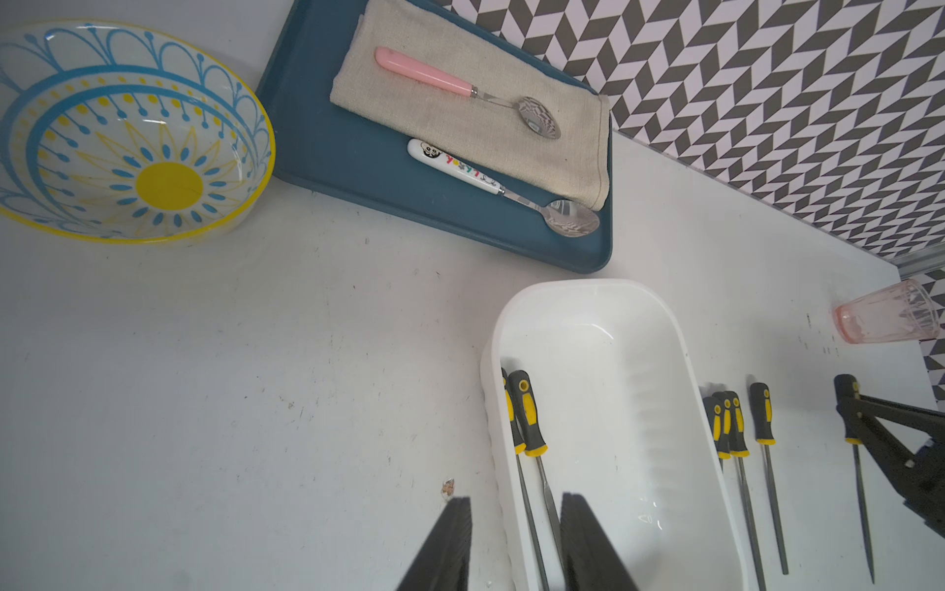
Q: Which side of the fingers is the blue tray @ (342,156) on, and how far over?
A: Left 5.0 inches.
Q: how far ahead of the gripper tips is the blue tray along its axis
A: 9.5 inches.
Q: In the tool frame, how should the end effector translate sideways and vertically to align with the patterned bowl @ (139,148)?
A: Left 9.4 inches, then up 3.1 inches.
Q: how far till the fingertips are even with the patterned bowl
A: 7.2 inches.
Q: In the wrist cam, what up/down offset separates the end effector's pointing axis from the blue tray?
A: Up 2.8 inches.
